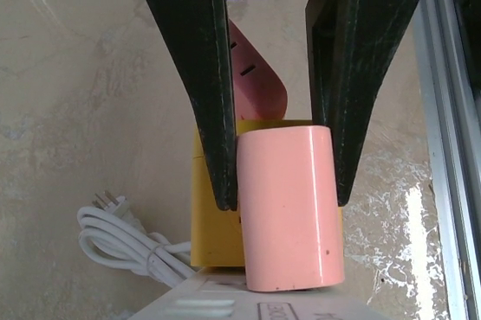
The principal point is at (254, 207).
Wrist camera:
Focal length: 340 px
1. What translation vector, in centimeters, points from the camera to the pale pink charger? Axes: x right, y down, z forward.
[0.8, -0.7, 8.6]
